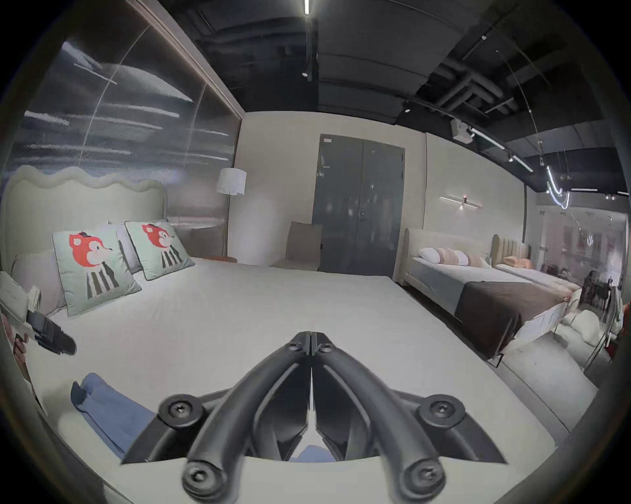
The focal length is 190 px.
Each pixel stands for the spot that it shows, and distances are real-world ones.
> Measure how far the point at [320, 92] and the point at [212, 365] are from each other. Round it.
3.1 m
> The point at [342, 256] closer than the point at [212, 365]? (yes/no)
No
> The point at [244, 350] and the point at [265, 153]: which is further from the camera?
The point at [265, 153]
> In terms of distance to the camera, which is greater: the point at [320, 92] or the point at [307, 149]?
The point at [307, 149]
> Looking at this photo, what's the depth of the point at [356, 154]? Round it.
2.7 m
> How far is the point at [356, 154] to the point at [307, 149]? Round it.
0.8 m
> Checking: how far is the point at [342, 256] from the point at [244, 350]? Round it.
2.6 m
